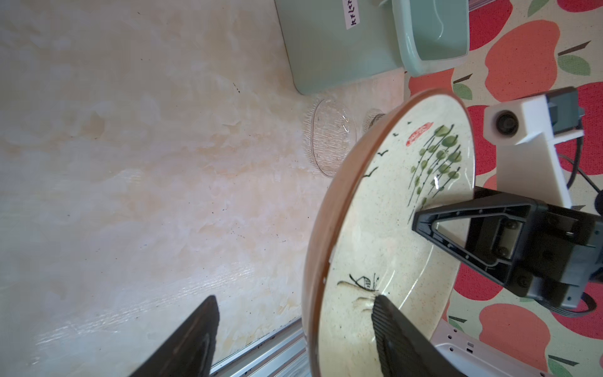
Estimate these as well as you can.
depth of pixel (452, 148) (mm): 157
more distant of pixel (55, 175) / pixel (194, 314): pixel (55, 175)
pixel (194, 314) → pixel (452, 148) length (mm): 187
nearer of pixel (495, 249) and pixel (204, 58): pixel (495, 249)
deeper of pixel (201, 215) and pixel (317, 116): pixel (317, 116)
